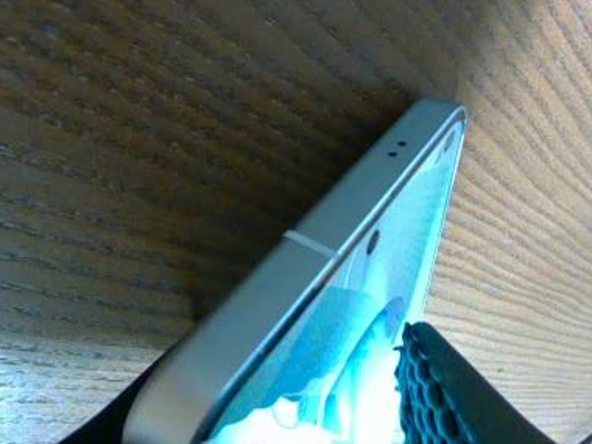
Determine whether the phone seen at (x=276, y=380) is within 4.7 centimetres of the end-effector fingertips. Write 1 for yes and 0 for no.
1
